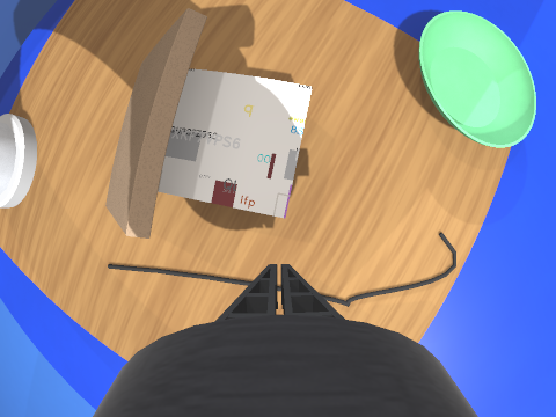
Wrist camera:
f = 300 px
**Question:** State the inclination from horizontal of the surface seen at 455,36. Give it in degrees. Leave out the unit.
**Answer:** 47

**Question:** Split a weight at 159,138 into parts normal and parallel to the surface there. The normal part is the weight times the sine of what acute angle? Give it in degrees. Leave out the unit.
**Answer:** 49

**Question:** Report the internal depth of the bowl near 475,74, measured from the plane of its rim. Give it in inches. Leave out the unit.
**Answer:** 1.0

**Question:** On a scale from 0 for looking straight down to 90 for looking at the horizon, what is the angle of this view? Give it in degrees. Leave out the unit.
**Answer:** 2

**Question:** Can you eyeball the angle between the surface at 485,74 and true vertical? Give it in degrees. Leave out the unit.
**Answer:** 89

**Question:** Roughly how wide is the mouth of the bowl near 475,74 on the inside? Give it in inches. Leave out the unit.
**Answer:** 4.2

